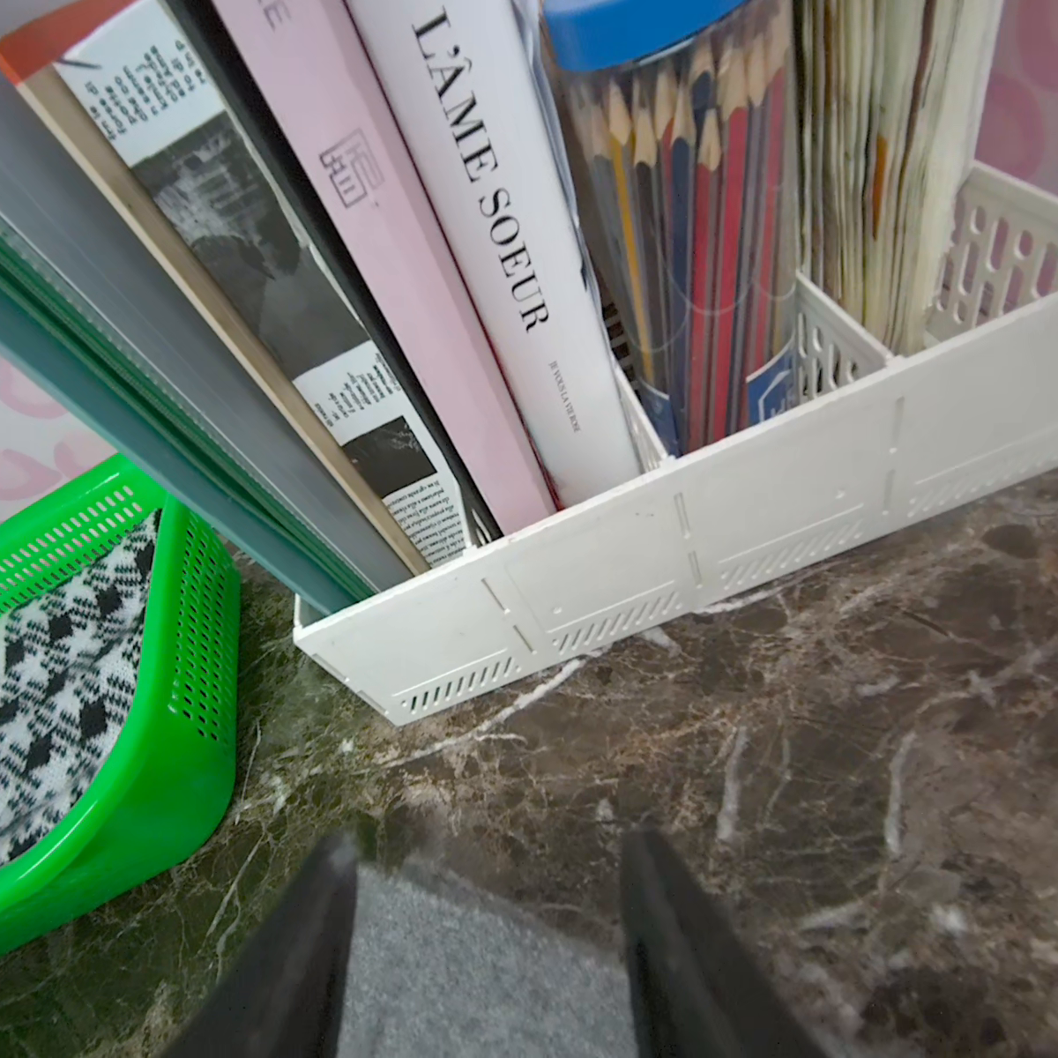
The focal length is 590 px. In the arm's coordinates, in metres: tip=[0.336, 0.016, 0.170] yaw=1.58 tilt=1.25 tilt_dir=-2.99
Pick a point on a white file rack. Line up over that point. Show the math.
White file rack: pixel (738, 539)
Where the gripper would land: (670, 1008)
Gap right in the image ≈ 0.065 m
Gap up in the image ≈ 0.138 m
Image right, in the arm's axes = (cos(yaw), sin(yaw)) = (cos(1.58), sin(1.58)) = (-0.009, 1.000)
Image up, in the arm's axes = (-sin(yaw), cos(yaw)) = (-1.000, -0.009)
Move = gap right × image right + gap up × image up = 0.065 × (-0.009, 1.000) + 0.138 × (-1.000, -0.009) = (-0.139, 0.064) m
New position = tip + move = (0.336, 0.016) + (-0.139, 0.064) = (0.197, 0.080) m
Distance to move = √((-0.139)² + 0.064²) = 0.153 m
Lined up to begin with (within 0.02 m)? 0.153 ≥ 0.02, so no
